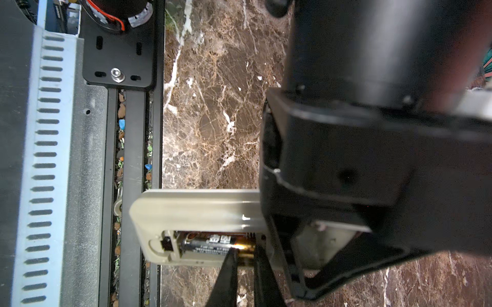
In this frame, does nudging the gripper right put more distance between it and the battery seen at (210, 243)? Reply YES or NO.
YES
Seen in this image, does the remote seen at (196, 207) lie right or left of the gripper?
left
